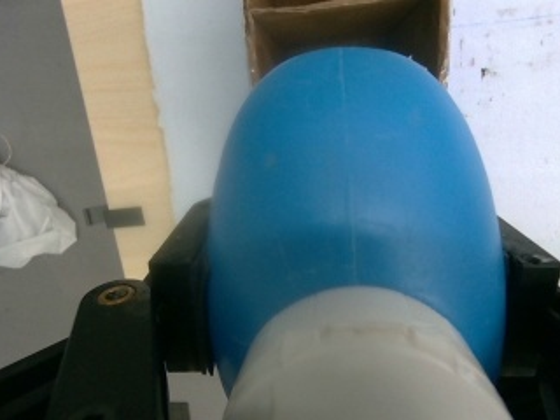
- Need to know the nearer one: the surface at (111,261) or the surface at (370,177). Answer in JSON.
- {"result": "surface at (370,177)"}
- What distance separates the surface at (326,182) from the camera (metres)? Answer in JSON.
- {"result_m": 0.071}
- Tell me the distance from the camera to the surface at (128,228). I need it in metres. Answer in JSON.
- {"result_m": 0.431}
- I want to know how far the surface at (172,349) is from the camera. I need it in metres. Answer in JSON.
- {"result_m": 0.081}
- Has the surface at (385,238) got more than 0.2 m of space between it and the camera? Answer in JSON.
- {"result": false}
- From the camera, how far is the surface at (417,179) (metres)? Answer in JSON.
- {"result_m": 0.071}
